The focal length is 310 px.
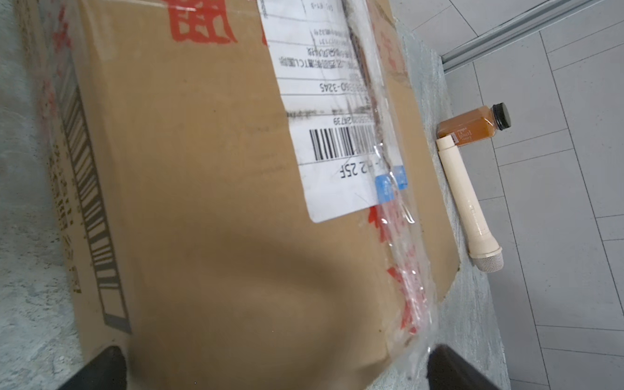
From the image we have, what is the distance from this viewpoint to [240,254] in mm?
86

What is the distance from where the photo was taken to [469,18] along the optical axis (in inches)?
26.77

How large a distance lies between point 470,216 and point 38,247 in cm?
60.9

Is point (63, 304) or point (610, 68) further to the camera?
point (610, 68)

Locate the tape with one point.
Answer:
(406, 287)

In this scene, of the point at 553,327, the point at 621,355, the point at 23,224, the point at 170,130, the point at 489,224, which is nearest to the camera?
the point at 170,130

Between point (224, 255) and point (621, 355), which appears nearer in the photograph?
point (224, 255)

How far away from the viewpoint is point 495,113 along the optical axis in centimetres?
56.5

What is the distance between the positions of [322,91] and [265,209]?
0.163ft

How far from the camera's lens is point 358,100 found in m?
0.132

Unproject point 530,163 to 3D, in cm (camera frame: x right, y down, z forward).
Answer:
(43.5, -6.1, 68.9)

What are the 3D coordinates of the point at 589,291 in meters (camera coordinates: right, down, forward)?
(0.484, 0.157, 0.622)

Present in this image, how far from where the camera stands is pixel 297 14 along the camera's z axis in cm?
11.5

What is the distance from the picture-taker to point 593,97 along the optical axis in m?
0.632

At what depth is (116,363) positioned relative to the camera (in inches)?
3.25

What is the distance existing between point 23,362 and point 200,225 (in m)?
0.145

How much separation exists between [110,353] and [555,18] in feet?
2.866

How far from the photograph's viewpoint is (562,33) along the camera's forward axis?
666 mm
